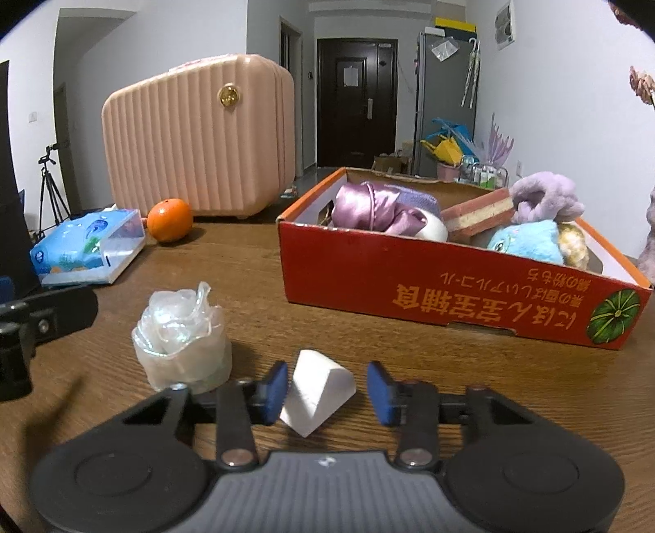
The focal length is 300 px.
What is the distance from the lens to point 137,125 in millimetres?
332

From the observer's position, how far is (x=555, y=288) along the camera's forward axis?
176mm

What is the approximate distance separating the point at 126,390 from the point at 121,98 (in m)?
0.43

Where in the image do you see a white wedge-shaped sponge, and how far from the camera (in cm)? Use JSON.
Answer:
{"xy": [317, 393], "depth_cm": 14.4}

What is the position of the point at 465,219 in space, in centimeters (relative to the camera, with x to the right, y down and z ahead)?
(12.9, -7.2, 26.1)

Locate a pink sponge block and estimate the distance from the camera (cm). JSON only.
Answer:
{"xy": [477, 213], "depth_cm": 26.0}

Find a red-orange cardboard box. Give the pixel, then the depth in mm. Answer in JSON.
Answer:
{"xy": [450, 283], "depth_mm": 199}

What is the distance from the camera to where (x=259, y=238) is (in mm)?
362

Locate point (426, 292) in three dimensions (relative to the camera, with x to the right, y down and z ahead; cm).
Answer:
(7.0, -0.2, 20.9)

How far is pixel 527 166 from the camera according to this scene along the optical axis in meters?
1.27

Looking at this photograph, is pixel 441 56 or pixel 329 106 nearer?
pixel 441 56

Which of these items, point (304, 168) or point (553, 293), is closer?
point (553, 293)

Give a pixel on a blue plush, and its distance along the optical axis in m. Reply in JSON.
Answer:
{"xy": [528, 242], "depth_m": 0.215}

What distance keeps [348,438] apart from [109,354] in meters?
0.19

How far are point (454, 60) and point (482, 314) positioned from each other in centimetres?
291.9

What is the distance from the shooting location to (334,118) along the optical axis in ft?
13.16

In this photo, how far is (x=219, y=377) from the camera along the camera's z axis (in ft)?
0.56

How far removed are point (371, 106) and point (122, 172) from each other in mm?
4385

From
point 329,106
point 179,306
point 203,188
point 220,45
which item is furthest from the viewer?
point 329,106

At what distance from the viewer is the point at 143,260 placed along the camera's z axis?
32.1cm

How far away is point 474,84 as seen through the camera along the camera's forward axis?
202.3 cm
